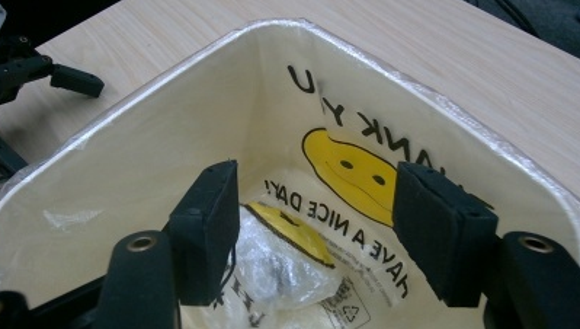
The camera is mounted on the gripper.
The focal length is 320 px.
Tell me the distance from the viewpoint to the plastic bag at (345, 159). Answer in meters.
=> 0.191
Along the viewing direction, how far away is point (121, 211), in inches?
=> 5.9
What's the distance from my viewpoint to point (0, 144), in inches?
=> 8.8
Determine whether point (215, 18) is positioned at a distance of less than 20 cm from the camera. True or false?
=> False
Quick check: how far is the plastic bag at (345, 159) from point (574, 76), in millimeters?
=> 286
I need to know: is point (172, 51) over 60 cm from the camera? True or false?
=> False
